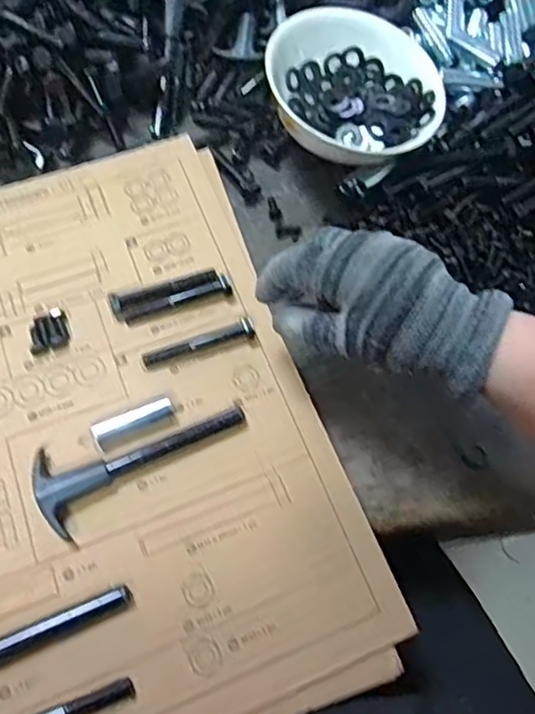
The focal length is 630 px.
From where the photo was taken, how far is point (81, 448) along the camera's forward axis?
393 mm

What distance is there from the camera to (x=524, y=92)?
1.598 ft

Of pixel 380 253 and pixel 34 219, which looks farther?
pixel 34 219

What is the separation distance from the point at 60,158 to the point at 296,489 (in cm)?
31.0

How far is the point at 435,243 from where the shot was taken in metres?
0.47

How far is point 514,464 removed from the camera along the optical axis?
419 millimetres

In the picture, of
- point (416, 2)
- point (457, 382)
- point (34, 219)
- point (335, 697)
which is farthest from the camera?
point (416, 2)

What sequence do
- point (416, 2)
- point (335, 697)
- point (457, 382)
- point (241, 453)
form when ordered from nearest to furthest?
point (457, 382) → point (335, 697) → point (241, 453) → point (416, 2)

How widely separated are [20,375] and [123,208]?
14.4cm

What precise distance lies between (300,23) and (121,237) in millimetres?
218

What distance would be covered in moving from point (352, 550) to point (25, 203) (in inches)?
13.03

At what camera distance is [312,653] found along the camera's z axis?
358 millimetres

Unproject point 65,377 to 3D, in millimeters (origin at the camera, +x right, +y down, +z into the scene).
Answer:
(-132, 13, 410)

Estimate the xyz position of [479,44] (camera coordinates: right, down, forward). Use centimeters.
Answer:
(17.1, -25.1, 49.8)

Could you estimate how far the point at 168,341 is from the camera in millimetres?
423

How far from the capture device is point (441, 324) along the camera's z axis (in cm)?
31.2

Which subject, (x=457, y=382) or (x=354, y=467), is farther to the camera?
(x=354, y=467)

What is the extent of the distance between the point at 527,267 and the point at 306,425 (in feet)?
0.71

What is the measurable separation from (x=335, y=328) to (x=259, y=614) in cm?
16.7

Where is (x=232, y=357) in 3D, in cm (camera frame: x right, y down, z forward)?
(-2.4, 0.0, 42.1)

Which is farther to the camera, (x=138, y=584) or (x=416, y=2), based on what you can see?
(x=416, y=2)

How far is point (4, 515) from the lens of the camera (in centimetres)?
37.3

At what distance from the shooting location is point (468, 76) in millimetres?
508
